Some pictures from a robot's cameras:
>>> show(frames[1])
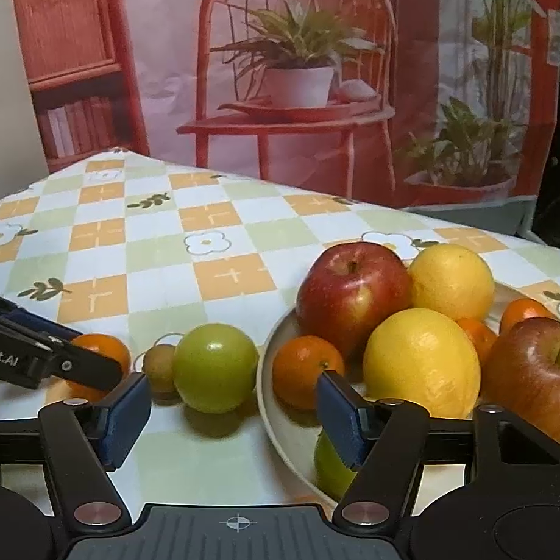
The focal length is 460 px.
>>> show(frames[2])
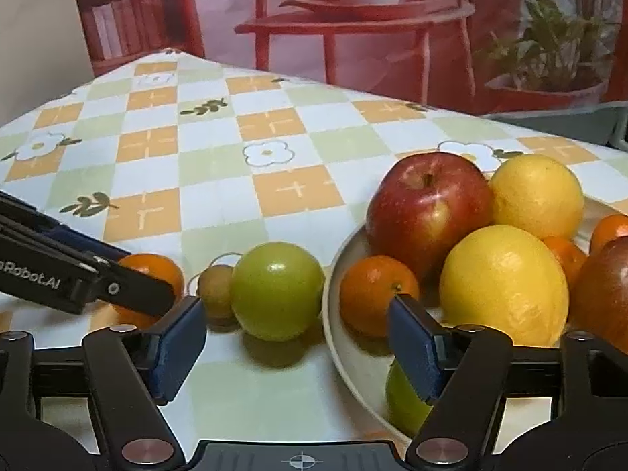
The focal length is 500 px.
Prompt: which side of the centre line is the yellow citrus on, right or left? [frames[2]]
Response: right

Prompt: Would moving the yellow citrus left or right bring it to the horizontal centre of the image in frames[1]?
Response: left

